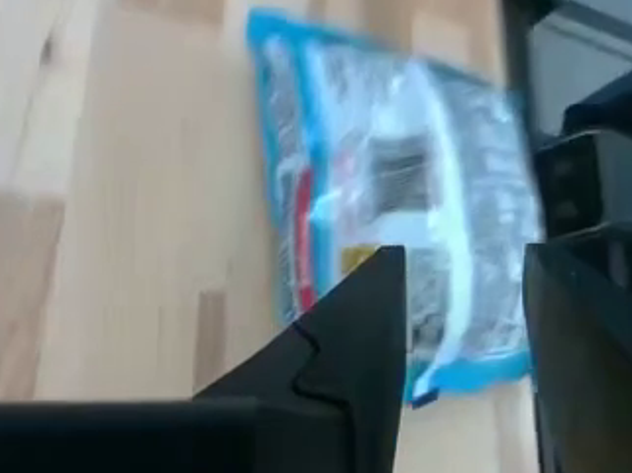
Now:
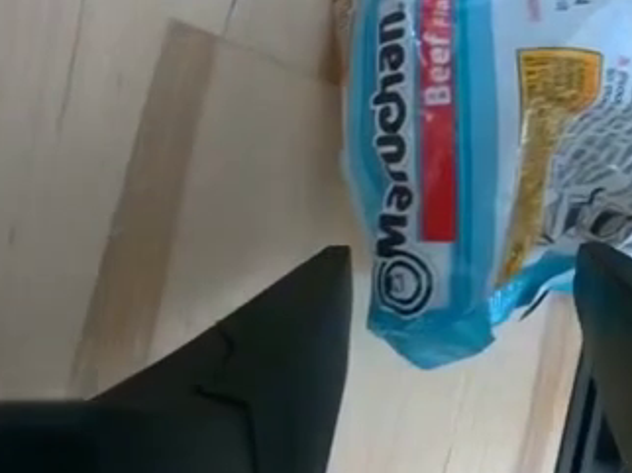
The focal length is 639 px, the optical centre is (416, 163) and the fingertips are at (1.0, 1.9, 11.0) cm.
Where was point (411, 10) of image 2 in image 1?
[291, 246]
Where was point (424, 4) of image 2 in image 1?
[297, 241]
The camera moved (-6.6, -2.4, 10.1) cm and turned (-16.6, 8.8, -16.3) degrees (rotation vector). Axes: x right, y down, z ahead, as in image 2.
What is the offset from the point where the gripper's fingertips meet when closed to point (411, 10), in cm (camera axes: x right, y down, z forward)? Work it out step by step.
Match in image 1: (291, 246)
Lens distortion: small
With the camera's turn undone = (291, 246) rotated by (16.6, -8.8, 16.3) degrees = (191, 6)
Shift in x = 191 - 411 = -220 px
Pixels from centre = 191 - 416 = -225 px
Depth = (focal length × move right - pixels from centre × move ahead) / shift = (639 × (-6.6) - (-225) × 10.1) / (-220) = (-4217.4 - (-2272.5)) / (-220) = -1944.9 / (-220) = 8.8 cm
Right of the camera = (x - centre x) × depth / focal length = (411 - 416) × 8.8 / 639 = -0.1 cm
Down from the camera = (y - centre y) × depth / focal length = (10 - 163) × 8.8 / 639 = -2.1 cm
Offset = (right, down, depth) - fingertips = (-0.1, -2.1, 8.8) - (1.0, 1.9, 11.0) = (-1.1, -4.0, -2.2) cm
Between the fingers? no
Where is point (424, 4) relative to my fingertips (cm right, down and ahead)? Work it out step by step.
Match in image 1: (297, 241)
Lens distortion: small
With the camera's turn undone = (297, 241) rotated by (16.6, -8.8, 16.3) degrees = (198, 2)
Shift in x = 198 - 424 = -226 px
Pixels from centre = 198 - 416 = -218 px
Depth = (focal length × move right - pixels from centre × move ahead) / shift = (639 × (-6.6) - (-218) × 10.1) / (-226) = (-4217.4 - (-2201.8)) / (-226) = -2015.6 / (-226) = 8.9 cm
Right of the camera = (x - centre x) × depth / focal length = (424 - 416) × 8.9 / 639 = 0.1 cm
Down from the camera = (y - centre y) × depth / focal length = (4 - 163) × 8.9 / 639 = -2.2 cm
Offset = (right, down, depth) - fingertips = (0.1, -2.2, 8.9) - (1.0, 1.9, 11.0) = (-0.9, -4.1, -2.1) cm
Between the fingers? no
